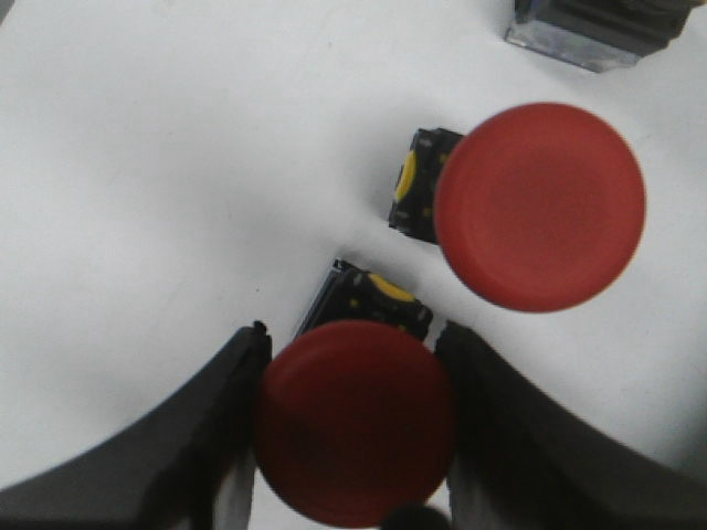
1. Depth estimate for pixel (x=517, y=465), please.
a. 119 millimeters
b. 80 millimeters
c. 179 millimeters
b.
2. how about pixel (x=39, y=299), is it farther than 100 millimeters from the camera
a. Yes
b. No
a.
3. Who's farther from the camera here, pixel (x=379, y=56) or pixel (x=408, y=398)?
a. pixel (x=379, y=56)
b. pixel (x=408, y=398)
a.
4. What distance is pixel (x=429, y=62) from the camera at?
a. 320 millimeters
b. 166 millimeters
b.
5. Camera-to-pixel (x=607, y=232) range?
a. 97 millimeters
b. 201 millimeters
a.
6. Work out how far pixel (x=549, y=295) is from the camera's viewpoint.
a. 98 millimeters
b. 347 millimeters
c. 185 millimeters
a.
